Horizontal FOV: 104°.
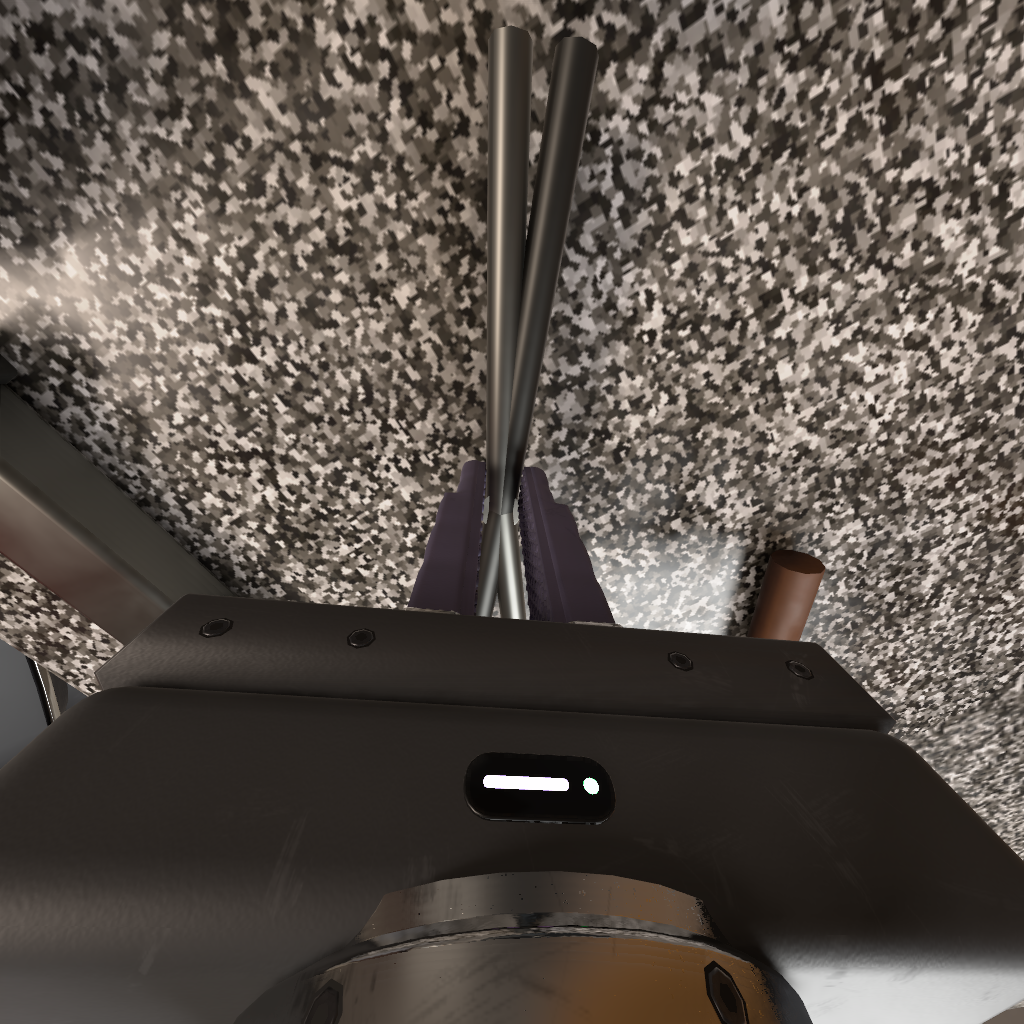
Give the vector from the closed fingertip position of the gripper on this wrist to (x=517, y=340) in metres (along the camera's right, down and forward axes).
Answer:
(0.007, -0.062, -0.032)

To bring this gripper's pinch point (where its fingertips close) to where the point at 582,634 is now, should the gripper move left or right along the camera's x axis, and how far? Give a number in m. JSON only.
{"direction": "right", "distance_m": 0.019}

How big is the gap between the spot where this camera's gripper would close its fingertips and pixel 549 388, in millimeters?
62

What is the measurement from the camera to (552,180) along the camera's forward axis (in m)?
0.151

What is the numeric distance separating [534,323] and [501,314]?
1.5cm

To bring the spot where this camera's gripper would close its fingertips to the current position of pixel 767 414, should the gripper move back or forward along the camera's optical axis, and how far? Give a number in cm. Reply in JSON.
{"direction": "forward", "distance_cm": 2.3}

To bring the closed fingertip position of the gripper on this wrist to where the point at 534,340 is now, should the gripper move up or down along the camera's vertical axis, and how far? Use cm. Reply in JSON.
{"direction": "up", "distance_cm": 6.1}

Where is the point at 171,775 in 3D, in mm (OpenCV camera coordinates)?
(-39, 31, 46)

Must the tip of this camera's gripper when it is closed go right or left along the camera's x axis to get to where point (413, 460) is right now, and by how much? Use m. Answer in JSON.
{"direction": "left", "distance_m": 0.054}

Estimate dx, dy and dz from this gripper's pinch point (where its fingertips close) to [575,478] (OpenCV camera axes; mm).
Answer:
(44, -7, 37)

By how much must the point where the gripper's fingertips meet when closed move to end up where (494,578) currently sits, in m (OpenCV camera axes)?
(-0.005, 0.052, 0.020)

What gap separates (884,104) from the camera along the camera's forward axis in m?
0.174

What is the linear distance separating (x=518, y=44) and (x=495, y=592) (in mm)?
231

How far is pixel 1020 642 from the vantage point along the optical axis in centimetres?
31.5

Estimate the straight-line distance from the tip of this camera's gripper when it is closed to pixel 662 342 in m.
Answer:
0.115

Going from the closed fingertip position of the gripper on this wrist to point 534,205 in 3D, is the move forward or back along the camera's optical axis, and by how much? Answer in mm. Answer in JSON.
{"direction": "back", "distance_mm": 50}

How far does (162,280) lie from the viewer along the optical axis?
0.637ft

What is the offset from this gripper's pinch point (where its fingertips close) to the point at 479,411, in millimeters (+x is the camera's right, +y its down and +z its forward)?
(-13, -43, 18)

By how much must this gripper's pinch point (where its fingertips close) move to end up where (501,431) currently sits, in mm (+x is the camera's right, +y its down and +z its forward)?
(0, -24, -18)
